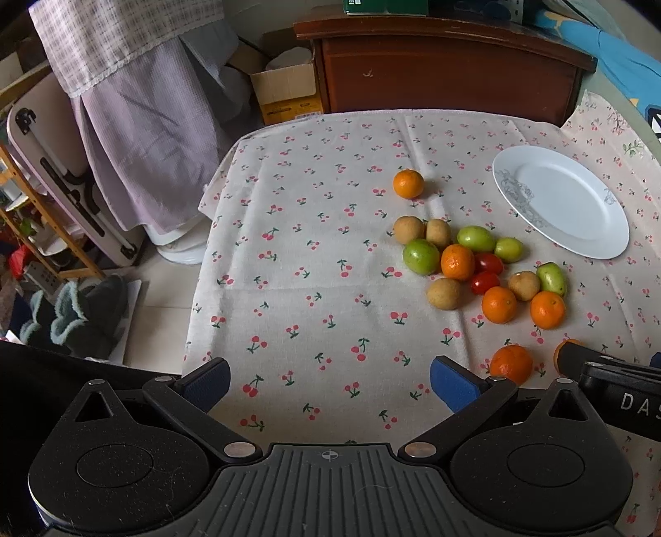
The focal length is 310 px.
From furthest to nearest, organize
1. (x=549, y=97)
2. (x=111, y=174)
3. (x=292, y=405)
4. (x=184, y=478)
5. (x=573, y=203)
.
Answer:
(x=111, y=174), (x=549, y=97), (x=573, y=203), (x=292, y=405), (x=184, y=478)

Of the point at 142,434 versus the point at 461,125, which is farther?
the point at 461,125

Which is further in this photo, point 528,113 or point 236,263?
point 528,113

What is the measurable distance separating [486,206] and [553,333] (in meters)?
0.16

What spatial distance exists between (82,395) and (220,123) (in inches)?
23.12

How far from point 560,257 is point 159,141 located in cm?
65.9

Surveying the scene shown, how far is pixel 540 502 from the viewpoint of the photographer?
0.04 m

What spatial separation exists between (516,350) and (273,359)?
0.601ft

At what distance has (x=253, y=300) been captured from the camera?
267mm

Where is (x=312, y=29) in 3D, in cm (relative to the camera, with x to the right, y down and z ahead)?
(-2.6, -34.9, 31.4)

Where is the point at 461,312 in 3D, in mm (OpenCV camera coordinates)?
(107, 22, 239)

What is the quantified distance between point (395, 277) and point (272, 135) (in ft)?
1.02

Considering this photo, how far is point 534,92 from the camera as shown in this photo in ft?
1.18

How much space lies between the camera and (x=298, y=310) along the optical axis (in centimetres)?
25.8

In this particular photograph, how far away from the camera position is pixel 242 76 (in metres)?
0.49

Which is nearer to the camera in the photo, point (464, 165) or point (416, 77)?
point (464, 165)

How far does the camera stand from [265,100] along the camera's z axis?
52.8 cm

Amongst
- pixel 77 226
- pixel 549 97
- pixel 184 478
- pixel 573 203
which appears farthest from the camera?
pixel 77 226

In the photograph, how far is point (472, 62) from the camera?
1.116 ft

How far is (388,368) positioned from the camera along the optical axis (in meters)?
0.22

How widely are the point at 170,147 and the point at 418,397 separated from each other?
0.59 meters

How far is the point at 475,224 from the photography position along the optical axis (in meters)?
0.29

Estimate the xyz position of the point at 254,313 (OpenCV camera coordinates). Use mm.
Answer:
(-66, 24, 259)
